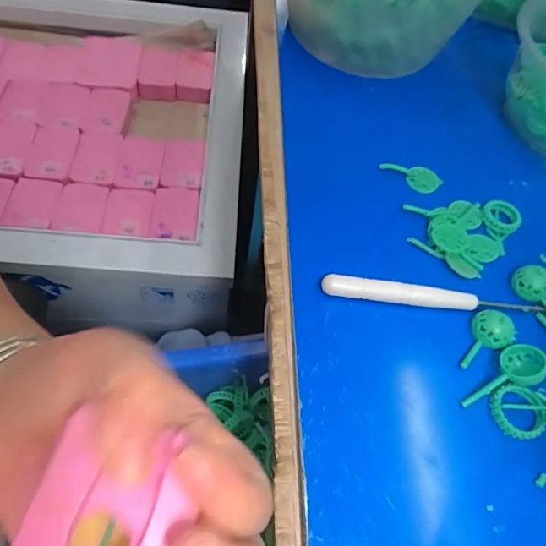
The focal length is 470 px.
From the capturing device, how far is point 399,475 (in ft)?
0.688

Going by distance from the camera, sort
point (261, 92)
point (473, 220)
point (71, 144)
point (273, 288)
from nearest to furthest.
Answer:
point (273, 288)
point (473, 220)
point (261, 92)
point (71, 144)

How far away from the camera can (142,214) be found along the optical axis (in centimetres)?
47.4

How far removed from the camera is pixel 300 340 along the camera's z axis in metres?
0.236

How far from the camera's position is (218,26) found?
61.5 centimetres

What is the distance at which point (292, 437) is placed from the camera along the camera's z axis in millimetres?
215

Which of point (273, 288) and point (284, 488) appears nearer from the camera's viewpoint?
point (284, 488)

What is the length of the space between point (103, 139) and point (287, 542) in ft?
1.497

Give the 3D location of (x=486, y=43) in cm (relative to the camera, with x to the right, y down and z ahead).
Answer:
(16.9, -18.2, 39.5)

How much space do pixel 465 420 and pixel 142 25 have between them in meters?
0.597

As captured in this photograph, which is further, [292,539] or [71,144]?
[71,144]

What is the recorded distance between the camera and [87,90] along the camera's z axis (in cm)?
54.7

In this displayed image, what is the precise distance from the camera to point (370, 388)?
229 millimetres

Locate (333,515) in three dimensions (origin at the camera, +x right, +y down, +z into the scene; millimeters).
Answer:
(25, 103, 197)

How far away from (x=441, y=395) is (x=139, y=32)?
1.929 feet

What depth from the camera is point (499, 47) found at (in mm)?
399

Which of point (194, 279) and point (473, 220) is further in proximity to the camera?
point (194, 279)

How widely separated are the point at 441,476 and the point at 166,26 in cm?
60.8

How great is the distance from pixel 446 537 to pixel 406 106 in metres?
0.278

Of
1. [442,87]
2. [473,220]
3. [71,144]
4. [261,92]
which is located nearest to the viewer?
[473,220]

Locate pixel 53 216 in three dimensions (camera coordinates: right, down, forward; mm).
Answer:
(-216, -54, 453)

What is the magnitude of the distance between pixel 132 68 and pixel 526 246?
19.28 inches

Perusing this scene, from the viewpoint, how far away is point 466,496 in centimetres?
20.9
